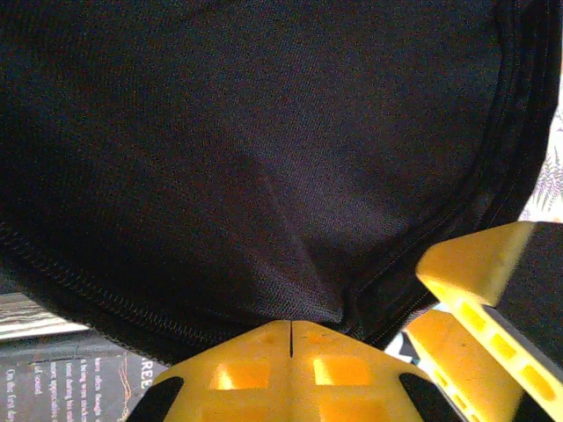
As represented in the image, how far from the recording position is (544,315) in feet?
0.292

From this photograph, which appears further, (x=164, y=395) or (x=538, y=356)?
(x=538, y=356)

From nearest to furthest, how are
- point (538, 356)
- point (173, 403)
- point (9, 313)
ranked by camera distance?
point (173, 403) → point (538, 356) → point (9, 313)

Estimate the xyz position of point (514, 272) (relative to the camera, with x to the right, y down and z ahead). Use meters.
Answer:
(0.067, 0.018, 0.099)

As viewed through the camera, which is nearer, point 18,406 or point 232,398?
point 232,398

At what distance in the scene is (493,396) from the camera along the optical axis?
5.86 inches

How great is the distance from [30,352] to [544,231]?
0.704ft

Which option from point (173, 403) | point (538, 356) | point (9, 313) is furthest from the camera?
point (9, 313)

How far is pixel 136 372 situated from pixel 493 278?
182mm

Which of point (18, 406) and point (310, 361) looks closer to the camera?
point (310, 361)

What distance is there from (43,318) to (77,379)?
3.9cm

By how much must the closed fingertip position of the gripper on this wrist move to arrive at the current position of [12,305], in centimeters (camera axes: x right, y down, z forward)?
(-12.4, 0.8, 5.9)

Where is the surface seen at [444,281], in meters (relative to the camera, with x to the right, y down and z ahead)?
(0.053, 0.023, 0.113)

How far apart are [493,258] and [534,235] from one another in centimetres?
1.4

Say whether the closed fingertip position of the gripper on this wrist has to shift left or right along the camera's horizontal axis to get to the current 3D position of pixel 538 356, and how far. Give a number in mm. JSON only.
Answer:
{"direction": "right", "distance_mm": 61}

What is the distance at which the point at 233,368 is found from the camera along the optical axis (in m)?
0.072

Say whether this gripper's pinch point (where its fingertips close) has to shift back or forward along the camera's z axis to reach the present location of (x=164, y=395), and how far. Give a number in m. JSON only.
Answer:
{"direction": "back", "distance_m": 0.035}

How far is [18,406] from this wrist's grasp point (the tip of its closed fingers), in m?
0.155

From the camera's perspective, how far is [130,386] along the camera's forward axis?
0.187m

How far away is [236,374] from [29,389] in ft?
0.496

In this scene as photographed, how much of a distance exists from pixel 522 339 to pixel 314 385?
0.201 feet

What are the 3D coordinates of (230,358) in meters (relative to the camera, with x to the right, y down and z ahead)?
(-0.011, 0.031, 0.071)

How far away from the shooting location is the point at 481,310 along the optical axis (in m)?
0.100

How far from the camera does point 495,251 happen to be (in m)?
0.107

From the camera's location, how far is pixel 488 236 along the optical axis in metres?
0.114

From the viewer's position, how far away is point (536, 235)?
10.5 centimetres

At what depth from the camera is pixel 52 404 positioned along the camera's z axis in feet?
0.552
